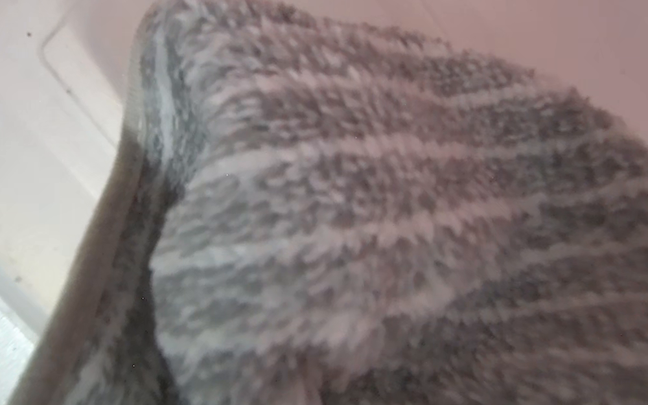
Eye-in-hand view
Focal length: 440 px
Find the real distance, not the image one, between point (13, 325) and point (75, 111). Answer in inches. Around 3.0 inches.
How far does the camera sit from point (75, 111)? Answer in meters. Around 0.147 meters.
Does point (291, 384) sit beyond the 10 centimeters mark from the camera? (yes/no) No.
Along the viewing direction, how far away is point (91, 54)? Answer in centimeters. Around 14.5 centimeters.
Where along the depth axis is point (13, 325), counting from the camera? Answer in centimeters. Around 15.5 centimeters.
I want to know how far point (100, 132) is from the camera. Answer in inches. Around 5.9 inches.
